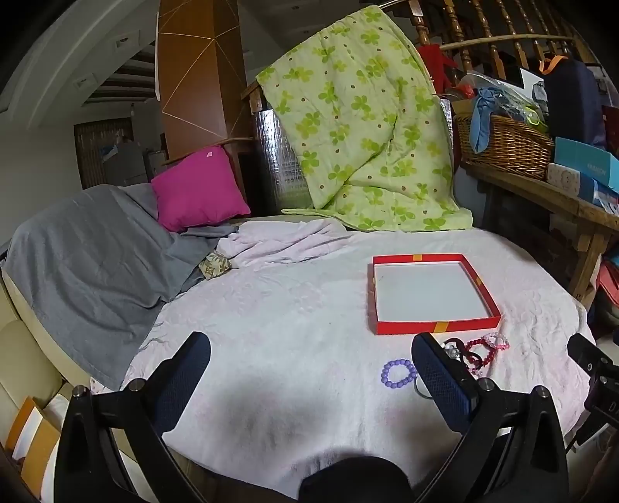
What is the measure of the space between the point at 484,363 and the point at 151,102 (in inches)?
233.53

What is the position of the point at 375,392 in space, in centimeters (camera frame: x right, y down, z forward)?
(10.2, 19.5, 32.0)

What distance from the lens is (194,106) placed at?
854 millimetres

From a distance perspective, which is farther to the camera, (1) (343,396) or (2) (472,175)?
(2) (472,175)

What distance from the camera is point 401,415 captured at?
275 millimetres

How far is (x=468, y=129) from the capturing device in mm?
674

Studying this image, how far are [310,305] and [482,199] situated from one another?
1.188 m

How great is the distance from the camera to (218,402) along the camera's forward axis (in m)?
0.333

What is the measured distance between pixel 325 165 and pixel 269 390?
974 mm

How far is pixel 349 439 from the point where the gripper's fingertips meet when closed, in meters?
0.250

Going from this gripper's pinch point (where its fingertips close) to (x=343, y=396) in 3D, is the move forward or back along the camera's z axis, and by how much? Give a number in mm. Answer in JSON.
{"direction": "forward", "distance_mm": 195}

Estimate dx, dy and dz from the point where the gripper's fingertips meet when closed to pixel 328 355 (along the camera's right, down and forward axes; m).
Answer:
(0.035, 0.126, 0.272)

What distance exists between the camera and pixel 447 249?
2.196 ft

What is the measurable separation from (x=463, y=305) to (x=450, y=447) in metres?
0.311

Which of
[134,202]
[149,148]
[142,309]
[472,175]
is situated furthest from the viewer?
[149,148]

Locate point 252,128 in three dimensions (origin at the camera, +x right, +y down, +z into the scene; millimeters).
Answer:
(-313, -753, 1121)

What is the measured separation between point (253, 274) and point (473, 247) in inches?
28.57

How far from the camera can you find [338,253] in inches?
30.12

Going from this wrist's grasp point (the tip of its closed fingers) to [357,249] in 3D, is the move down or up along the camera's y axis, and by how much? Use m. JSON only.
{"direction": "up", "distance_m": 0.086}

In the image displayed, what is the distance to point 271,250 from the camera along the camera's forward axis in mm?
794

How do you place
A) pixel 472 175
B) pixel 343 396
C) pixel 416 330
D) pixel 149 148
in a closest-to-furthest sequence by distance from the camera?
pixel 343 396, pixel 416 330, pixel 472 175, pixel 149 148

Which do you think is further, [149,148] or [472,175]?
[149,148]

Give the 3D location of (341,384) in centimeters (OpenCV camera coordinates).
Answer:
(5.1, 19.1, 34.5)

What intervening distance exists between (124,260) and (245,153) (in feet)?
2.553

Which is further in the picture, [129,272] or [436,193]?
[436,193]

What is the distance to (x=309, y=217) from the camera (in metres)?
0.919

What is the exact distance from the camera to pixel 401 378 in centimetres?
33.0
